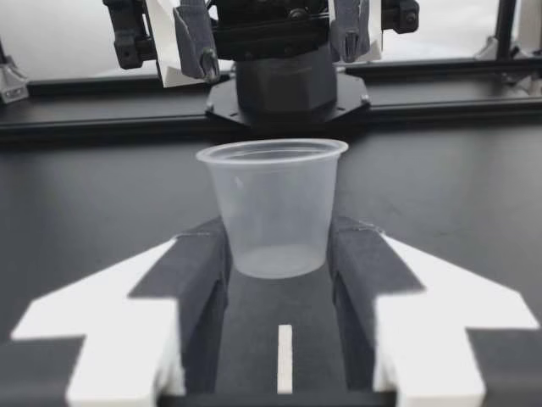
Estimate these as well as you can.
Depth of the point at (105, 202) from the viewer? 51.3 centimetres
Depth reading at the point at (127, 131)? 64.7 centimetres
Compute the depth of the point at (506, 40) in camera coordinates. 74.6 centimetres
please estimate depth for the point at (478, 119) 61.7 centimetres
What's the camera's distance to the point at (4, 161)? 61.1 centimetres
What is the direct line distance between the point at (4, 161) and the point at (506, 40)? 66.1 centimetres
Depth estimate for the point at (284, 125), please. 59.4 centimetres
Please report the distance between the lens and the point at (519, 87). 72.5 centimetres
